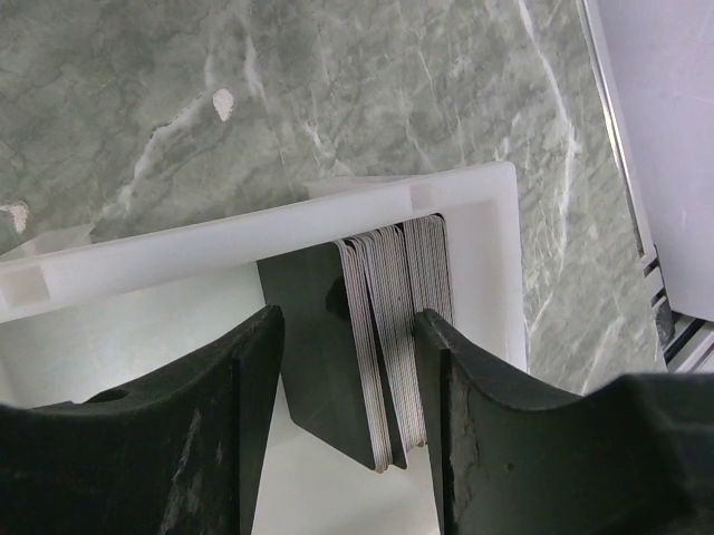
Find the depth of the spot at pixel x=180, y=398. [centimeters]
7.6 centimeters
Find the depth of the spot at pixel x=336, y=422. [centimeters]
16.3 centimeters
Find the depth of the spot at pixel x=310, y=26. [centimeters]
17.3 centimeters
Find the depth of the spot at pixel x=657, y=155. [centimeters]
30.5 centimeters
